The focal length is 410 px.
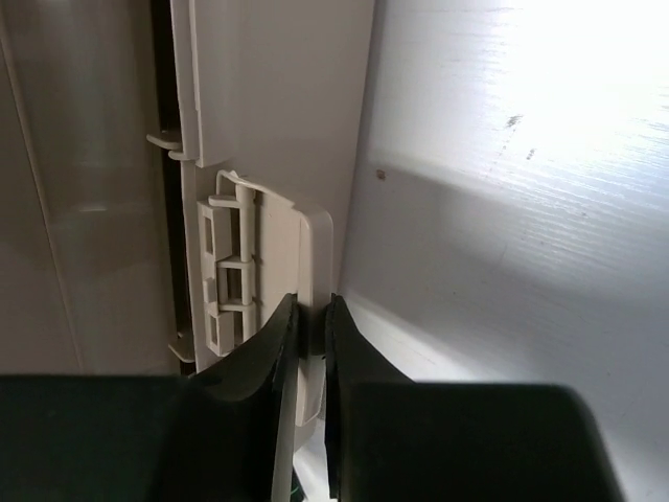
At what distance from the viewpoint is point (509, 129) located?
16.6cm

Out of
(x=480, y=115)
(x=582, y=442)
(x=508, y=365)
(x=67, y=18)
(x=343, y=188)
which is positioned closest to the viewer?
(x=582, y=442)

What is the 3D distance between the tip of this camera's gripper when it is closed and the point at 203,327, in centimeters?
5.4

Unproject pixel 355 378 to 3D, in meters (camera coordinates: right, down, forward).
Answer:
(0.004, 0.023, 0.077)

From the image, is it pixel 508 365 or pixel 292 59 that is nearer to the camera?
pixel 292 59

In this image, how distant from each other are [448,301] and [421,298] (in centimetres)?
1.7

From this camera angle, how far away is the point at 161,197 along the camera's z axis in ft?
0.548

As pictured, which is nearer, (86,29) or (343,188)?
(86,29)

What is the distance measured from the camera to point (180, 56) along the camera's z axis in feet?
0.412

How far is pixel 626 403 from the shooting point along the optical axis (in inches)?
6.50

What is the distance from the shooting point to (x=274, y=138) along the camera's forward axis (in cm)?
16.5

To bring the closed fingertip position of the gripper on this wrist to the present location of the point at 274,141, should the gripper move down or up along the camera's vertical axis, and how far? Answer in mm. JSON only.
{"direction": "up", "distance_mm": 63}

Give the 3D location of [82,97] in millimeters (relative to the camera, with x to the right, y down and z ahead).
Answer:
(-84, -53, 135)

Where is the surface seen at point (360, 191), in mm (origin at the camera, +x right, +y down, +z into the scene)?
(14, -37, 229)

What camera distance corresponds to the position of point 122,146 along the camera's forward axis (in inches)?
5.88

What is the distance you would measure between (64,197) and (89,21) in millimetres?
58

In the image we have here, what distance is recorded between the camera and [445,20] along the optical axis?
171 mm

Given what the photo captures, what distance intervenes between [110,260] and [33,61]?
0.072 metres

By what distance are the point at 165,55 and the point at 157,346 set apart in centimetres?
12.4

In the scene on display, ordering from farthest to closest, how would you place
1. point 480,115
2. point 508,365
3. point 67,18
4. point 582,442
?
point 508,365, point 480,115, point 67,18, point 582,442

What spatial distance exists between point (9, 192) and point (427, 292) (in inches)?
7.17

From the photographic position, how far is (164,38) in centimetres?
14.3

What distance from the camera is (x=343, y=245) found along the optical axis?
0.823ft

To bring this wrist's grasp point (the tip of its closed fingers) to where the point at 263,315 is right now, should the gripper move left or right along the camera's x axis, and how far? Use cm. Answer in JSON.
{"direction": "left", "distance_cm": 2.2}

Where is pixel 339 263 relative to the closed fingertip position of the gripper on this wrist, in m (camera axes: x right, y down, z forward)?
(0.009, -0.013, 0.104)

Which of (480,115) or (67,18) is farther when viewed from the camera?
(480,115)

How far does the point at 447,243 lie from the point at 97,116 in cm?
15.7
